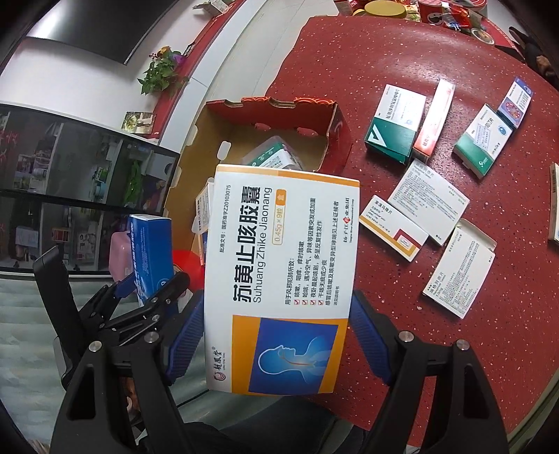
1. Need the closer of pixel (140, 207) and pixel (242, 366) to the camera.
Pixel (242, 366).
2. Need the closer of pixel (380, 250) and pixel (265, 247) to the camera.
Pixel (265, 247).
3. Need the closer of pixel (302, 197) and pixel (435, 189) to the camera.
Pixel (302, 197).
